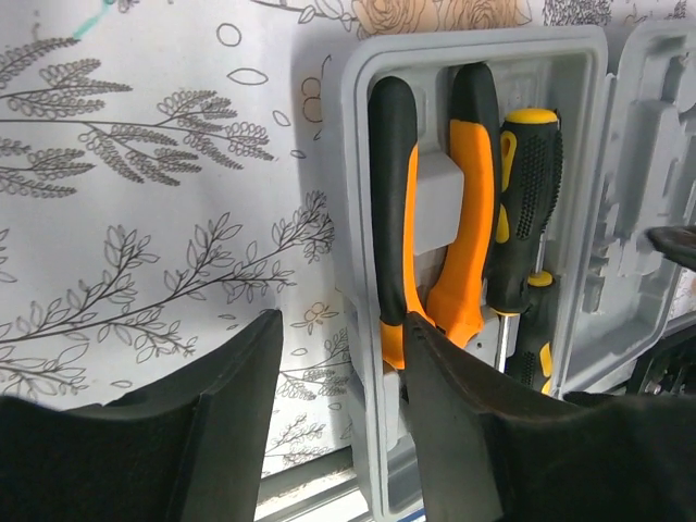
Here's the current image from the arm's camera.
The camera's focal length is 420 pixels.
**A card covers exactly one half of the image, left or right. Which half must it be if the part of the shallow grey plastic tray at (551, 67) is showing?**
left

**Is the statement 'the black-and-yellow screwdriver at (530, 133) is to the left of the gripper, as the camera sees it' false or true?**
false

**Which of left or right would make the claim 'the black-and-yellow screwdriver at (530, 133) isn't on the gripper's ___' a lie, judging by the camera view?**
right

